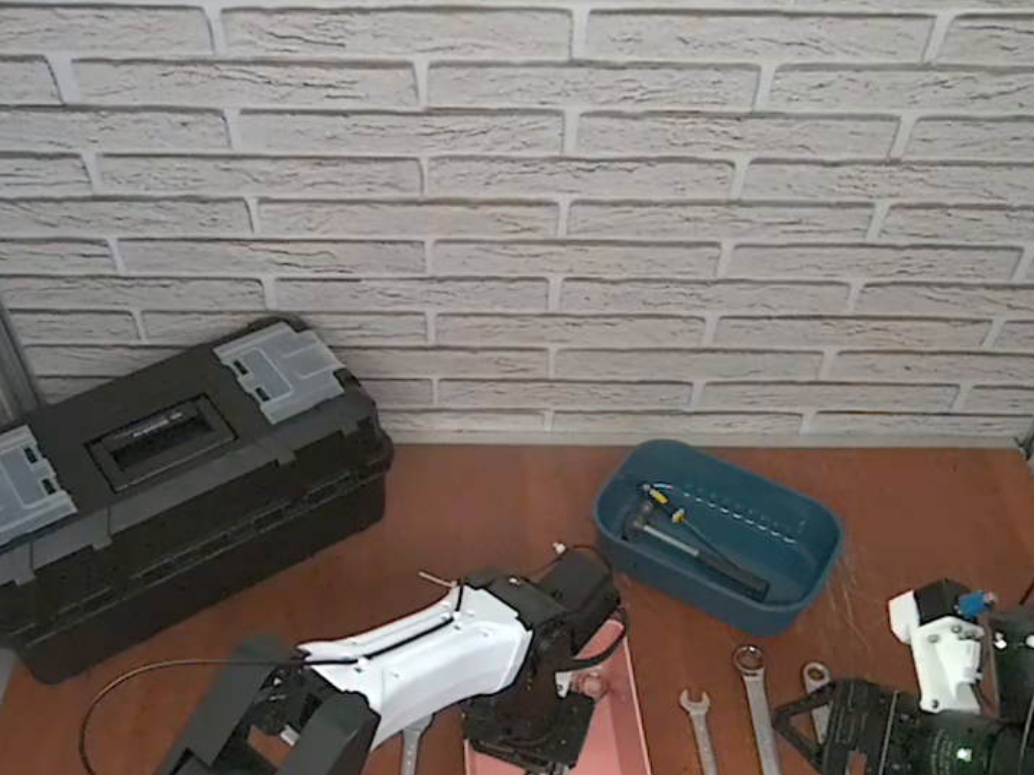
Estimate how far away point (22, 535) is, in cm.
90.9
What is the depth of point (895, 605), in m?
0.729
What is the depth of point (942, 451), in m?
1.225
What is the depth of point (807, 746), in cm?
69.9
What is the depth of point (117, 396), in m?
1.023
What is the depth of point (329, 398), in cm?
101.6
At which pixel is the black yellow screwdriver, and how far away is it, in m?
(652, 489), 1.160 m
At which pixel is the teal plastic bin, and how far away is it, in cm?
(706, 534), 113.7 cm
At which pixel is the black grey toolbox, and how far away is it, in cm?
(83, 525), 92.1 cm
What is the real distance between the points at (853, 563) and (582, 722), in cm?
42.4
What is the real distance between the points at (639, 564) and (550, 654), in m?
0.325
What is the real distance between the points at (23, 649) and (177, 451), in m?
0.222
